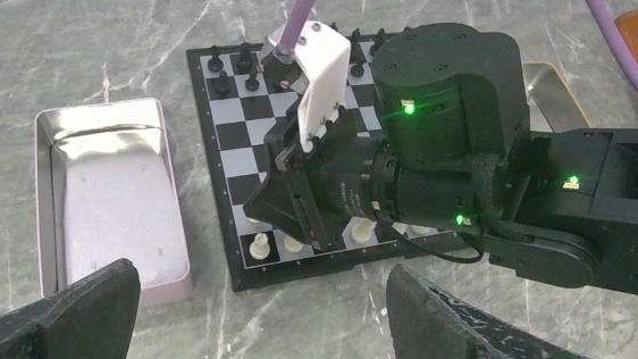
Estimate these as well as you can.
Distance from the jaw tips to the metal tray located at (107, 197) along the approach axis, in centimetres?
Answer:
22.6cm
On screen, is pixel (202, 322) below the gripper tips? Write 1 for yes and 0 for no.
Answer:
1
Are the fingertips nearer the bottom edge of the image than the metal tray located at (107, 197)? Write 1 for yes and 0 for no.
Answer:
1
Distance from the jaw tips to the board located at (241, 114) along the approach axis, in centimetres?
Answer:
32.5cm
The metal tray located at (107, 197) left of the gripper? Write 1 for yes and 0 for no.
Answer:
1
